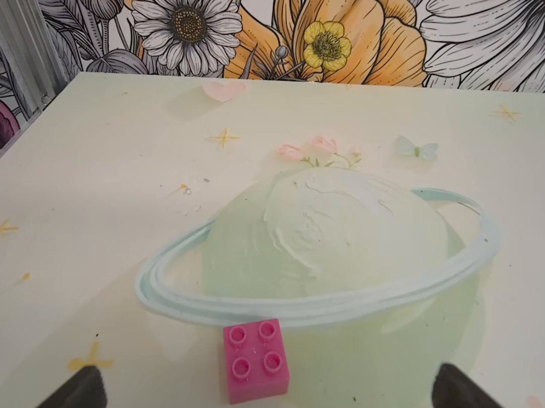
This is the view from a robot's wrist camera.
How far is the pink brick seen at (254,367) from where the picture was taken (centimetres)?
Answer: 17.3 centimetres or so.
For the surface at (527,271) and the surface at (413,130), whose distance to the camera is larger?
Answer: The surface at (413,130) is deeper.
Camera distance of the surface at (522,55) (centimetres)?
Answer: It's roughly 41.6 centimetres from the lens.
